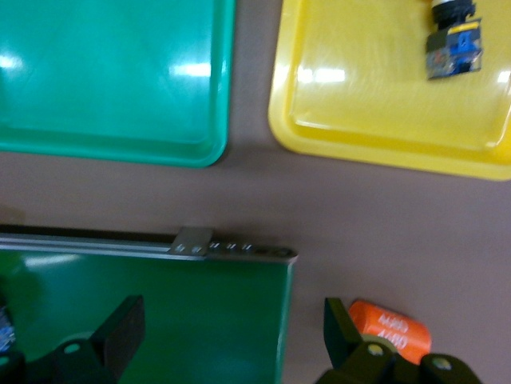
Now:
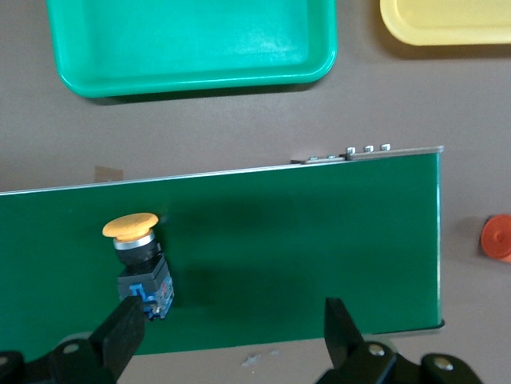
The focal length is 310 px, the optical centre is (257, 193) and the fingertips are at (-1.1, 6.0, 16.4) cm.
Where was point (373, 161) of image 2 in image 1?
[229, 262]
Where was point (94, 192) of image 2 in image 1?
out of view
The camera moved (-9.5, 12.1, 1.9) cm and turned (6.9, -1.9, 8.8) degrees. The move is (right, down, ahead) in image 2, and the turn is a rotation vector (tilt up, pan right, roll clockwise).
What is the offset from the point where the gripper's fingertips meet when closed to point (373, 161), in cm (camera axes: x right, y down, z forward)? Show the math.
Same point in image 1: (229, 262)
Lens distortion: small
With the camera's turn undone = (229, 262) rotated by (-6.9, 1.9, -8.8) degrees = (253, 305)
Disparity in y = 305 - 161 = 144 px
Pixels from centre = 305 - 193 = 112 px
Depth = (focal length * move down - pixels from centre * move ahead) / disparity = (310 * 12.1 - 112 * 1.9) / 144 = (3751 - 212.8) / 144 = 3538.2 / 144 = 24.6 cm
Right of the camera = (x - centre x) * depth / focal length = (373 - 257) * 24.6 / 310 = 9.2 cm
Down from the camera = (y - centre y) * depth / focal length = (161 - 193) * 24.6 / 310 = -2.5 cm
From the fingertips = (right, down, depth) - fingertips = (9.2, -2.5, 24.6) - (-1.1, 6.0, 16.4) = (10.3, -8.5, 8.2) cm
Between the fingers? no
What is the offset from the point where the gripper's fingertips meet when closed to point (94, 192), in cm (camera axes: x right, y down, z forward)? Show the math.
Same point in image 1: out of view, so can't triangulate
Depth ~ 24.4 cm
Right of the camera = (x - centre x) * depth / focal length = (94 - 257) * 24.4 / 310 = -12.8 cm
Down from the camera = (y - centre y) * depth / focal length = (192 - 193) * 24.4 / 310 = -0.1 cm
From the fingertips = (right, down, depth) - fingertips = (-12.8, -0.1, 24.4) - (-1.1, 6.0, 16.4) = (-11.7, -6.1, 8.0) cm
Between the fingers? no
